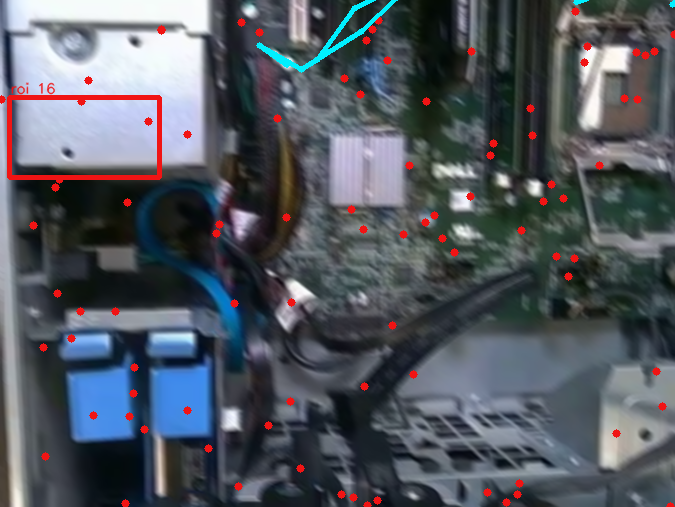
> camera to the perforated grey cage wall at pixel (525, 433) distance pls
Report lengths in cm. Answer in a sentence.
Looking through the camera, the perforated grey cage wall at pixel (525, 433) is about 34.8 cm away.
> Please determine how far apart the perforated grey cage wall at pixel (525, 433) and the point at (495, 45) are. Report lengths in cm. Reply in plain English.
Straight-line distance, the perforated grey cage wall at pixel (525, 433) to the point at (495, 45): 22.6 cm.
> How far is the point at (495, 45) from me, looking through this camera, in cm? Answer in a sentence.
Judging by eye, the point at (495, 45) is 34.6 cm from the camera.
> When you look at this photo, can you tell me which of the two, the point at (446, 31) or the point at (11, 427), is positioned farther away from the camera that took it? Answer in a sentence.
Depth comparison of the point at (446, 31) and the point at (11, 427): the farther is the point at (446, 31).
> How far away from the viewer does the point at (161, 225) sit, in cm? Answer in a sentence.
In this image, the depth of the point at (161, 225) is roughly 27.6 cm.
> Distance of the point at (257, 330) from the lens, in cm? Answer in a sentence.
The estimated depth of the point at (257, 330) from the camera is 24.8 cm.
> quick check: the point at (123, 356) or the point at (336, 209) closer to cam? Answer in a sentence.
Of the point at (123, 356) and the point at (336, 209), the one in front from the camera's view is the point at (123, 356).
